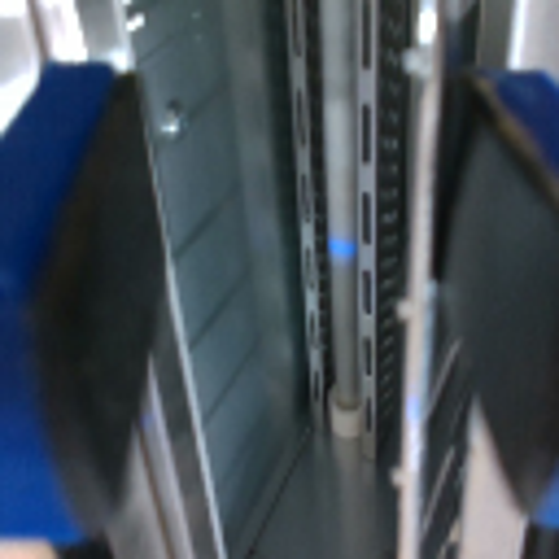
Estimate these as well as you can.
**Question:** Say the depth of the point at (320, 430).
(1) 49.7cm
(2) 22.7cm
(3) 108.4cm
**Answer:** (2)

**Question:** please estimate depth for the point at (268, 500)
(1) 20.6cm
(2) 33.2cm
(3) 53.5cm
**Answer:** (1)

**Question:** From this vantage point, how far off is the point at (277, 465)?
(1) 11.5cm
(2) 72.6cm
(3) 39.3cm
(4) 21.3cm
**Answer:** (4)

**Question:** So how far away from us is the point at (360, 526) in this picture?
(1) 43.7cm
(2) 9.5cm
(3) 4.4cm
(4) 20.4cm
**Answer:** (4)

**Question:** I need the actual distance from the point at (360, 460) to the point at (360, 526), not the on-screen one.
**Answer:** 2.1cm.

**Question:** For this image, determine the depth of the point at (364, 508).
(1) 20.7cm
(2) 6.6cm
(3) 14.1cm
(4) 9.6cm
**Answer:** (1)

**Question:** I'd like the distance from the camera to the point at (360, 460).
(1) 35.2cm
(2) 56.7cm
(3) 13.6cm
(4) 21.9cm
**Answer:** (4)

